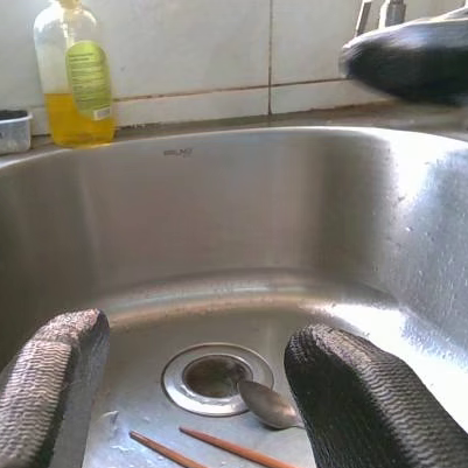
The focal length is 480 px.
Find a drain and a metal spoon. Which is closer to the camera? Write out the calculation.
Drain: at (203, 374), depth ≈ 46.0 cm
Metal spoon: at (273, 409), depth ≈ 39.4 cm
Compare the depths: 39.4 < 46.0
Closer to the camera: metal spoon
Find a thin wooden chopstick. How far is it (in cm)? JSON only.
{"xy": [167, 452], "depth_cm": 37.7}
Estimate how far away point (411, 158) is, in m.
0.42
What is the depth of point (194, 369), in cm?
46.7
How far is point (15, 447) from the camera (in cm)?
5.9
